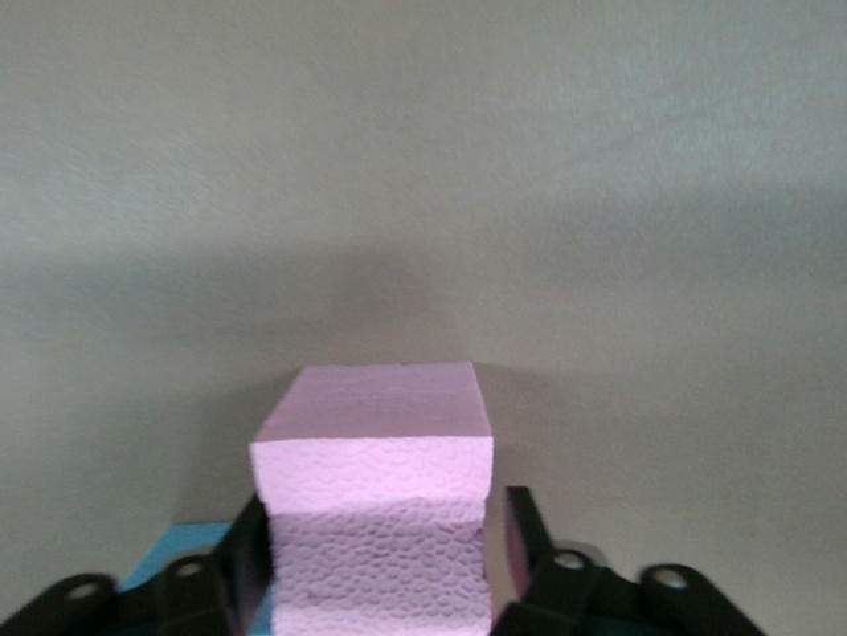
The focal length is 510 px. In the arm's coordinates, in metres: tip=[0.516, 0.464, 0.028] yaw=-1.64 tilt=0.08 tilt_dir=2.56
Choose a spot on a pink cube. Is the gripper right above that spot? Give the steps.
Pink cube: pixel (373, 459)
Spot straight below the gripper: (392, 506)
Gap right in the picture ≈ 0.000 m
Gap up in the picture ≈ 0.034 m
Picture right, in the arm's axes = (cos(yaw), sin(yaw)) = (cos(-1.64), sin(-1.64)) = (-0.069, -0.998)
Picture up, in the arm's axes = (-sin(yaw), cos(yaw)) = (0.998, -0.069)
Move = gap right · picture right + gap up · picture up = 0.000 · (-0.069, -0.998) + 0.034 · (0.998, -0.069) = (0.034, -0.002) m
Goal = tip + move = (0.516, 0.464) + (0.034, -0.002) = (0.550, 0.462) m
Distance to move = √(0.034² + (-0.002)²) = 0.034 m
Lined up (within 0.02 m)? 0.034 ≥ 0.02, so no
